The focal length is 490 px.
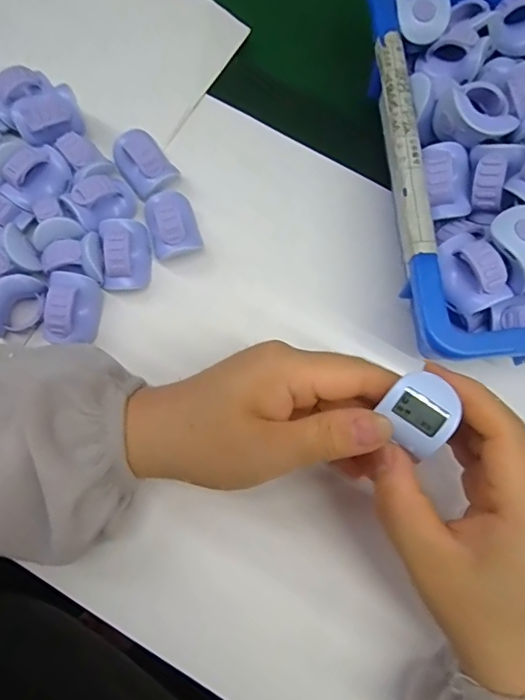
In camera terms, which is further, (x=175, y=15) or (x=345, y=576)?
(x=175, y=15)

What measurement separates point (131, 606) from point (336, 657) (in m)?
0.11

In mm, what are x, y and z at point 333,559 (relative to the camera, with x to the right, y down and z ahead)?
(40, 117, 276)

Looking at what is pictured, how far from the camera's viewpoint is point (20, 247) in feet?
0.92

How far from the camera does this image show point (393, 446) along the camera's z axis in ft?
0.71

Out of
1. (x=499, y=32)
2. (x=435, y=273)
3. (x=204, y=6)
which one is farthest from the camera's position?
(x=204, y=6)

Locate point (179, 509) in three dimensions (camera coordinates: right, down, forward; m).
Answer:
(-0.047, 0.090, 0.279)

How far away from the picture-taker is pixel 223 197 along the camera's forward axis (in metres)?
0.34

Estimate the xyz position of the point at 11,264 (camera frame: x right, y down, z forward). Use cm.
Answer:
(-14.0, -4.8, 27.5)

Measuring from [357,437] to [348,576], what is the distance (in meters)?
0.11

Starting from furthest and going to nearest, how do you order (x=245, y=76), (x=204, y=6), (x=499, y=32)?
(x=245, y=76) > (x=204, y=6) > (x=499, y=32)

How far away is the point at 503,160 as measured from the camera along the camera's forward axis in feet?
0.85

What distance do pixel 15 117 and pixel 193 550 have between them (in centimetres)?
28.0

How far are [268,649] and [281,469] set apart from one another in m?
0.12

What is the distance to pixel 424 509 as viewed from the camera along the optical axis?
204mm

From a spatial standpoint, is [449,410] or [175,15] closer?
[449,410]

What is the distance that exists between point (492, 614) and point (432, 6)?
12.57 inches

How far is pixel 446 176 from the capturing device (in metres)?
0.26

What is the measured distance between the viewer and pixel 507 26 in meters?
0.31

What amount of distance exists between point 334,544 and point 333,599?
0.092ft

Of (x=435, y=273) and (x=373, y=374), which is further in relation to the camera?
(x=435, y=273)

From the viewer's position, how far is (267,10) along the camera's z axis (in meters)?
1.28

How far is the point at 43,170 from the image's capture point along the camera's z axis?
0.30 m
